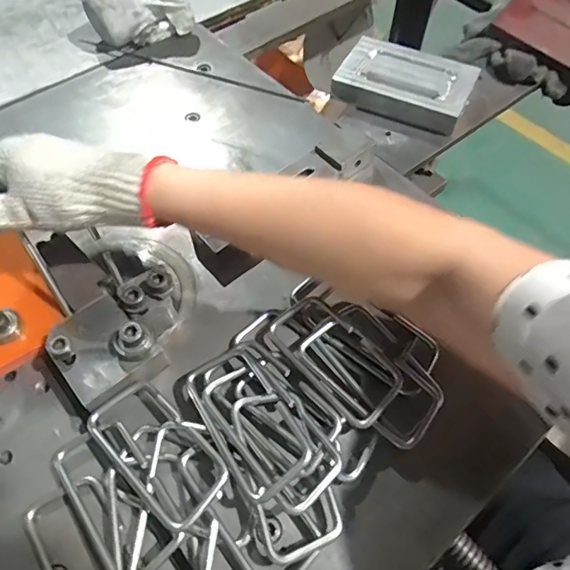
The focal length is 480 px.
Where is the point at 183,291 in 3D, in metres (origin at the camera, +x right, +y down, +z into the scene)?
(-0.086, 0.005, 0.408)

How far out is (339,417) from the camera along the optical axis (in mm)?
333

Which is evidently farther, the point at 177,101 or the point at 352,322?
the point at 177,101

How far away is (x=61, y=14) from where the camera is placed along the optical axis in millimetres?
642

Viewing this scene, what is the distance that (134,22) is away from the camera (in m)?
0.57

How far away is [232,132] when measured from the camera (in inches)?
20.25

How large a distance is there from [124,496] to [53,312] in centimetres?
15.8

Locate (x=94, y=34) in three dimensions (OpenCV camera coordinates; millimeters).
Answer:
(-246, -324, 618)

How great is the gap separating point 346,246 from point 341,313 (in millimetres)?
77

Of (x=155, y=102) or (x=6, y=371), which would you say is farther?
(x=155, y=102)

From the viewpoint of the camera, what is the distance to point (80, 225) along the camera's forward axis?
337 millimetres

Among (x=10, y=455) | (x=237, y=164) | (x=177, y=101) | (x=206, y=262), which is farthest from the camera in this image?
(x=177, y=101)

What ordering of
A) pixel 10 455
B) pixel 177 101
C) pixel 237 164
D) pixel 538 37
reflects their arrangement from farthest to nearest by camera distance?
pixel 538 37 > pixel 177 101 > pixel 237 164 > pixel 10 455

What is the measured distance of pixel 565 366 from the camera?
0.24 metres

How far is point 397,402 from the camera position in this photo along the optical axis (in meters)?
0.36

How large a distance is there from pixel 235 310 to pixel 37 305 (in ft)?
0.52

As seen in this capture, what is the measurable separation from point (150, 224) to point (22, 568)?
23.5 centimetres

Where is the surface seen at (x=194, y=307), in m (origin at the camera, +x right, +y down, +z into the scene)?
(-0.076, 0.019, 0.402)

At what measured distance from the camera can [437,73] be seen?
53.3cm

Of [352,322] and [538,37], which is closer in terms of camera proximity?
[352,322]

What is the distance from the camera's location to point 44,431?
345 millimetres

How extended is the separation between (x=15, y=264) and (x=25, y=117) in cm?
20.9

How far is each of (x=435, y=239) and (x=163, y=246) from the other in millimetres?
244
